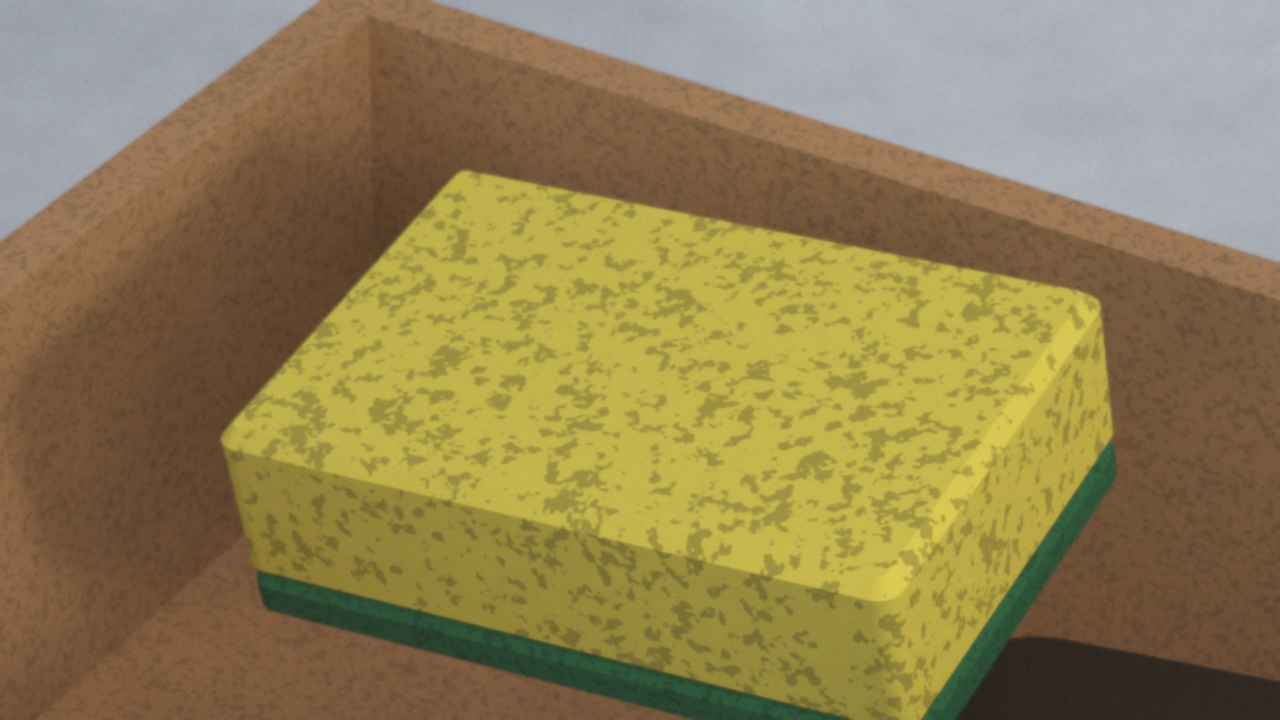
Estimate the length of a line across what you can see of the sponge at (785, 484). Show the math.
Physical size ~ 10.5 cm
Endpoints: (267, 383), (1073, 541)
Size in the image = sqrt((1073 - 267)**2 + (541 - 383)**2) = 821 px
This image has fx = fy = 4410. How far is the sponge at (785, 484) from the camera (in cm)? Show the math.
Distance from the camera = focal length * physical size / size in the image = 4410 * 10.5 / 821 = 56.4 cm
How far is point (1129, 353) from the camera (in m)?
0.61
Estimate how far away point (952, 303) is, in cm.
55.9
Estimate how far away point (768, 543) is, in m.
0.53
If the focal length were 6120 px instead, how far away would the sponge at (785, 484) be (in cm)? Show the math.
Distance from the camera = focal length * physical size / size in the image = 6120 * 10.5 / 821 = 78.3 cm
